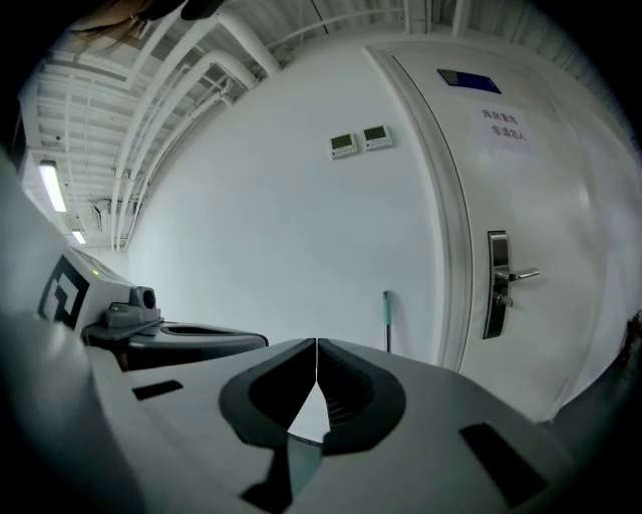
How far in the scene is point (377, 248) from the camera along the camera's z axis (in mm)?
443

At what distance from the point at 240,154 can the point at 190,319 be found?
1.195 meters

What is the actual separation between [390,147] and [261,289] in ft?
2.352

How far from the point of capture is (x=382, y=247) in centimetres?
43.7

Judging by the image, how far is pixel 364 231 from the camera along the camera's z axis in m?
0.454

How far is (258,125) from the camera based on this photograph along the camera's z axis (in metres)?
0.582

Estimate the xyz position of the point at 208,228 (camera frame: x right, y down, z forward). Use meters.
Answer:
(-0.632, -0.172, 0.733)

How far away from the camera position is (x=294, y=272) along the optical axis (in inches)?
21.47

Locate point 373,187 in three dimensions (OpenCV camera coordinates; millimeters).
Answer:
(167, -224, 434)

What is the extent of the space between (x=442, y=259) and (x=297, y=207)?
49.4 cm

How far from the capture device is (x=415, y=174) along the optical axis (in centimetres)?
38.4

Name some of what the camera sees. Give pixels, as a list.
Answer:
- metal lever handle (524, 274)
- white door (562, 251)

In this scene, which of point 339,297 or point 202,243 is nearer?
point 339,297

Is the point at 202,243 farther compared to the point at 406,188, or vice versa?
the point at 202,243

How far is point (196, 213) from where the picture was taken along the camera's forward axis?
0.785 meters

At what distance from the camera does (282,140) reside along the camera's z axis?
53.5 cm

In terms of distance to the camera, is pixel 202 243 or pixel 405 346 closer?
pixel 405 346

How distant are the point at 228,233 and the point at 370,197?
650mm
